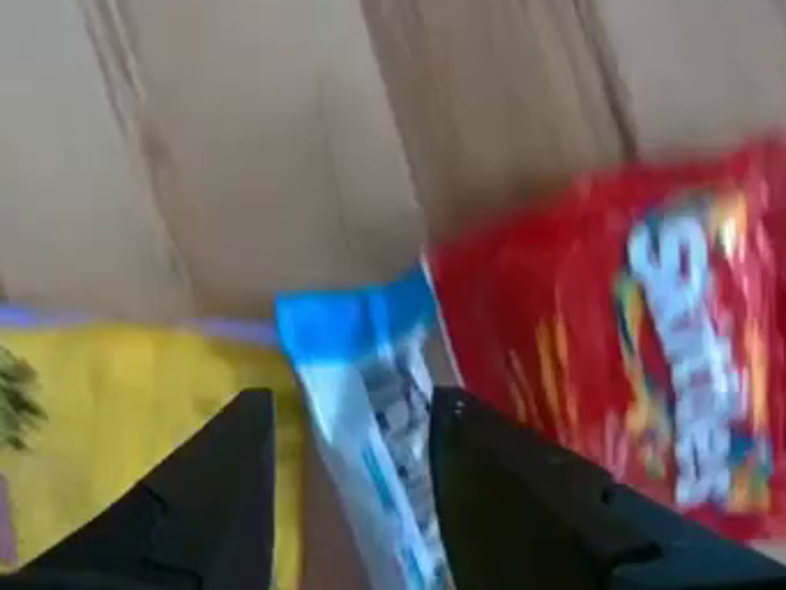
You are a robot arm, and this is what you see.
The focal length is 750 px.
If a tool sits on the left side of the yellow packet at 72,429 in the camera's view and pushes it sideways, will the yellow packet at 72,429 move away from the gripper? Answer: no
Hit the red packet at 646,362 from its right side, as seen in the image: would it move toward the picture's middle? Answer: yes
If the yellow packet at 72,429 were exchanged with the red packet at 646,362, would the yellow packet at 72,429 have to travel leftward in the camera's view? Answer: no
